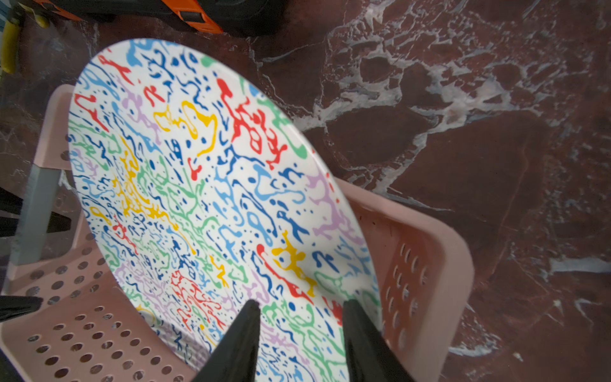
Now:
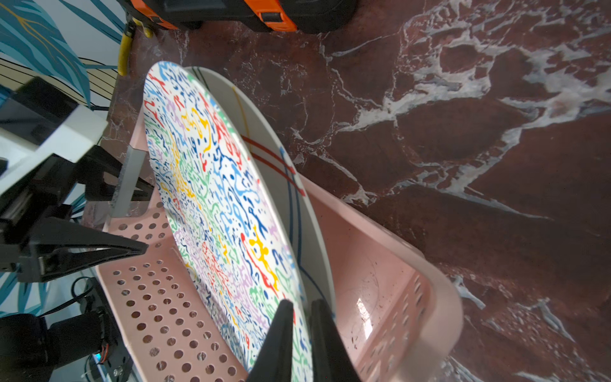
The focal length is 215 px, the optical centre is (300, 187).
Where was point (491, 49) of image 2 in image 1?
[400, 62]
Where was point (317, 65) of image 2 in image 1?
[248, 70]
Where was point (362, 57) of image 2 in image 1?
[291, 64]
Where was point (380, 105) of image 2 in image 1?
[310, 112]
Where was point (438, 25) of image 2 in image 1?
[356, 38]
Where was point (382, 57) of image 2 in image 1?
[309, 65]
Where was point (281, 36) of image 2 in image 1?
[208, 37]
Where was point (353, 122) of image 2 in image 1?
hidden
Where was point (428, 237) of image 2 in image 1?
hidden
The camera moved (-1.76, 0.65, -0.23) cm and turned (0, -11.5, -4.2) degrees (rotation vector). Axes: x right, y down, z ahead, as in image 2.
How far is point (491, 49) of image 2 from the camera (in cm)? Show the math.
In image 1: (400, 62)
Lens distortion: small, but non-square pixels can throw off triangulation
Depth by eye: about 15.2 cm
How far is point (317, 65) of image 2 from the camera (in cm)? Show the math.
In image 1: (248, 70)
Lens distortion: small, but non-square pixels can throw off triangulation
Depth by eye: about 22.0 cm
